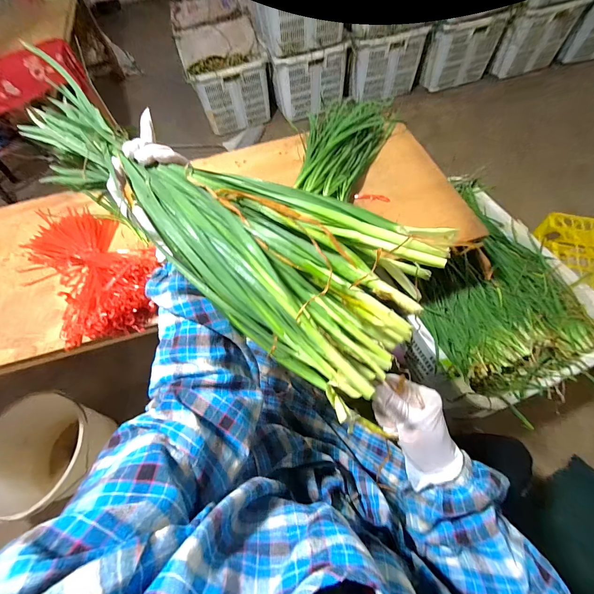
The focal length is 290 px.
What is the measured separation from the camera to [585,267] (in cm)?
94.3

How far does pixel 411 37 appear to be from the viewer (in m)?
1.52

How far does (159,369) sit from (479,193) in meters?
1.03

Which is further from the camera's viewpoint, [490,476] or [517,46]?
[517,46]

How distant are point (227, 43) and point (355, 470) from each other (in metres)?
2.03

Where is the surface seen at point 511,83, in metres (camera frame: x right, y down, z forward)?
(1.272, -1.267, 1.692)

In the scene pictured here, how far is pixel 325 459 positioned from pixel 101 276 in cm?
51.6

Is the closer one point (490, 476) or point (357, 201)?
point (490, 476)

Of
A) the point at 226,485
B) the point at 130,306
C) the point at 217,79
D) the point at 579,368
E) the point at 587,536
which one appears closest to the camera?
the point at 226,485

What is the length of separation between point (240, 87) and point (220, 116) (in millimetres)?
197

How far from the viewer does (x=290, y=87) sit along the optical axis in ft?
5.26

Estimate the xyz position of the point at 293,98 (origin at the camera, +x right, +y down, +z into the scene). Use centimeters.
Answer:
(-1.8, -115.8, 166.3)

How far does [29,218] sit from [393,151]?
0.88 meters

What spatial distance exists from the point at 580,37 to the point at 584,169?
1041 millimetres

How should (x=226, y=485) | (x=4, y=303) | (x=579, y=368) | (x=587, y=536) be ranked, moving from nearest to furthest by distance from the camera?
(x=226, y=485) < (x=4, y=303) < (x=579, y=368) < (x=587, y=536)

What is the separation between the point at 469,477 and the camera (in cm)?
27.2

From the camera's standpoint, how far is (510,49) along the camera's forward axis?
1605mm

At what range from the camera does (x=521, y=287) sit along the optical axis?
2.376 feet

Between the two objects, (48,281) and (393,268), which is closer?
(393,268)

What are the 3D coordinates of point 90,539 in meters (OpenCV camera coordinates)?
(-0.117, 0.137, 0.161)

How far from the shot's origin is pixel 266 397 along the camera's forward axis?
22.04 inches

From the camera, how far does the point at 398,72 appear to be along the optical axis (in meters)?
1.65

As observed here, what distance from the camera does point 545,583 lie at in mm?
256
